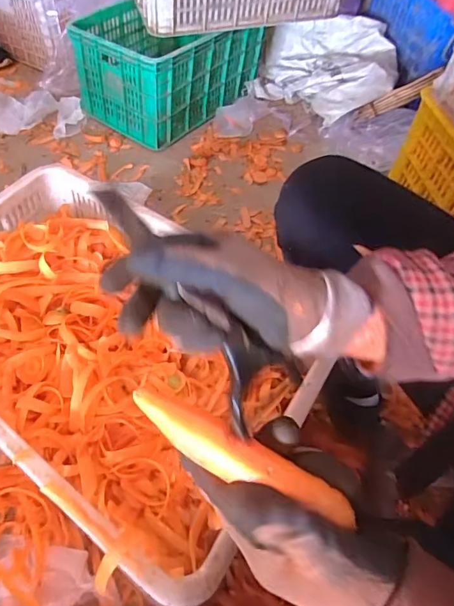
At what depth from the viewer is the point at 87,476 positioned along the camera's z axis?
1.676 ft

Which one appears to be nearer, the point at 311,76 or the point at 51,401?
the point at 51,401

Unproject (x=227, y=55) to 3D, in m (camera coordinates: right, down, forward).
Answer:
(-0.012, -0.686, 1.089)

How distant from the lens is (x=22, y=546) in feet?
1.988

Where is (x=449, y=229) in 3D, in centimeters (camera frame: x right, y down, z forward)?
(22.1, -8.7, 49.3)

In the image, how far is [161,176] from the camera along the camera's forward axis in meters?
1.031

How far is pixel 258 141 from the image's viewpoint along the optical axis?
1143 mm

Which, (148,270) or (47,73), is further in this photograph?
(47,73)

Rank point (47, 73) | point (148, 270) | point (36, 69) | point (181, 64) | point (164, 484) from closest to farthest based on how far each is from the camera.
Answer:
1. point (148, 270)
2. point (164, 484)
3. point (181, 64)
4. point (47, 73)
5. point (36, 69)

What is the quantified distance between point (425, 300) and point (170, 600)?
0.992 ft

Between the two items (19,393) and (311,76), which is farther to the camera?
(311,76)

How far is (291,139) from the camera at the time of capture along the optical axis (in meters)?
1.164

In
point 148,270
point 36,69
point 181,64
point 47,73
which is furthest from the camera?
point 36,69

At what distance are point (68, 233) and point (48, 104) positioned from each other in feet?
2.359

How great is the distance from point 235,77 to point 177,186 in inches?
16.85

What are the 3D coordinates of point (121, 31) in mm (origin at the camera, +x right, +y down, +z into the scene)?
(-319, -804, 1105)

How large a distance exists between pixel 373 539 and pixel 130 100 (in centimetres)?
103.7

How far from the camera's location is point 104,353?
57.3 centimetres

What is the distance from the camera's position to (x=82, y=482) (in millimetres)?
506

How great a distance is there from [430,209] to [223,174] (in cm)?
65.8

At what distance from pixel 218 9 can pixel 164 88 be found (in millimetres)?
235

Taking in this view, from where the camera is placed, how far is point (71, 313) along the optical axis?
59.1cm

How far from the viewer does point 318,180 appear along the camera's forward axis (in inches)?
19.98
